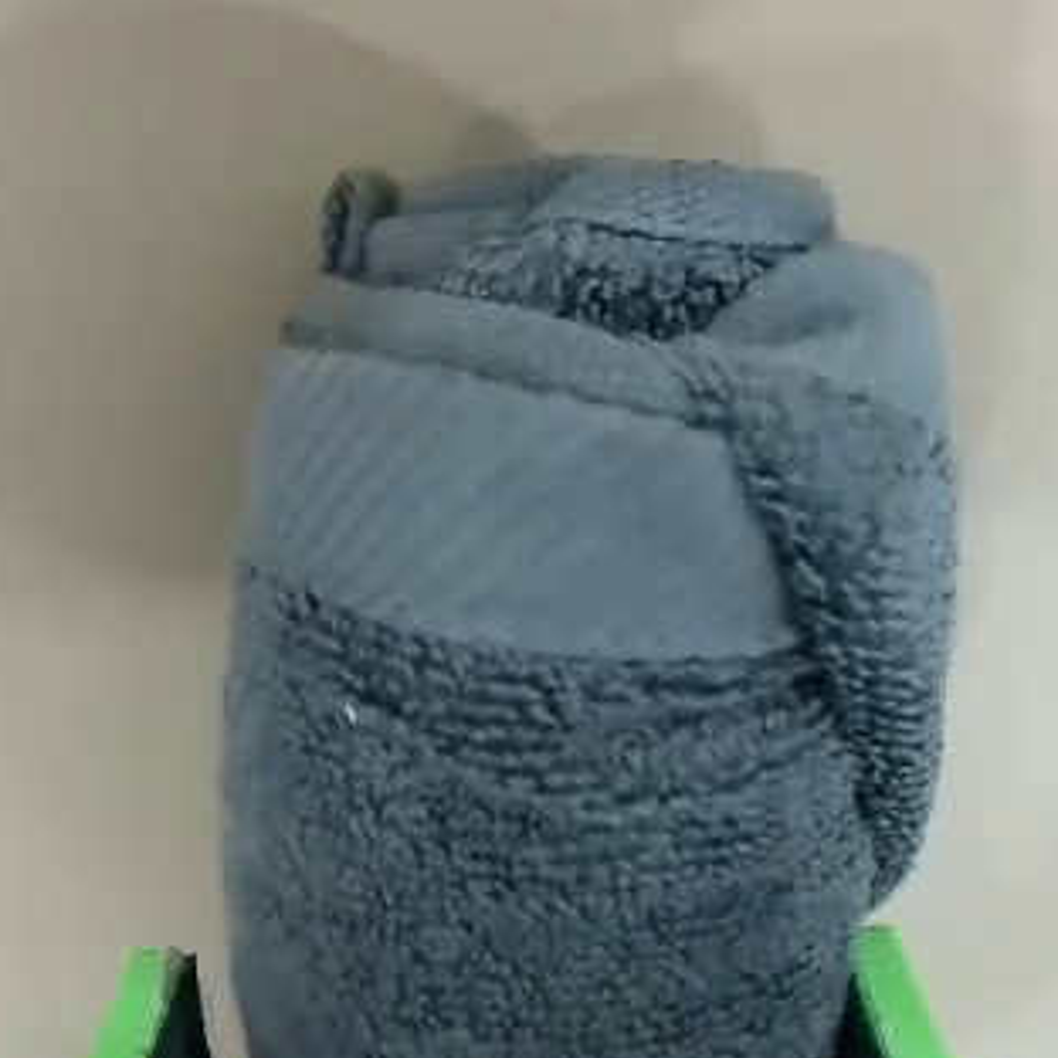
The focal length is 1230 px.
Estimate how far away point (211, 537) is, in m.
0.162
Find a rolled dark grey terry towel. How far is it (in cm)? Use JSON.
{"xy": [578, 829], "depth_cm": 11.3}
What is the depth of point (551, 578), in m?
0.107
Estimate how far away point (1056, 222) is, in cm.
19.3
